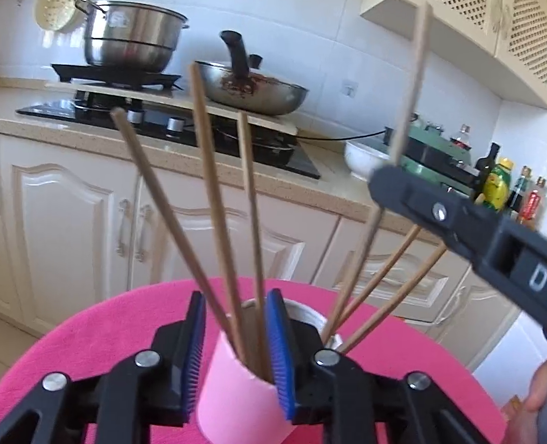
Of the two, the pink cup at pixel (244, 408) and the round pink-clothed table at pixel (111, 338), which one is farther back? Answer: round pink-clothed table
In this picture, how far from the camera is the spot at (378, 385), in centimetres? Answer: 7.3
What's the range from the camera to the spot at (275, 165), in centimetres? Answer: 62.7
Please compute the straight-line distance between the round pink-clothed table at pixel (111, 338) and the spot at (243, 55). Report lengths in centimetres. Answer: 51.0
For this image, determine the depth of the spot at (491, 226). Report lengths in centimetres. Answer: 7.3
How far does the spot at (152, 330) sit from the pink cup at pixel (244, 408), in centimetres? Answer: 15.4
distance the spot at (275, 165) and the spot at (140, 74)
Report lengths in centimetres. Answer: 40.1
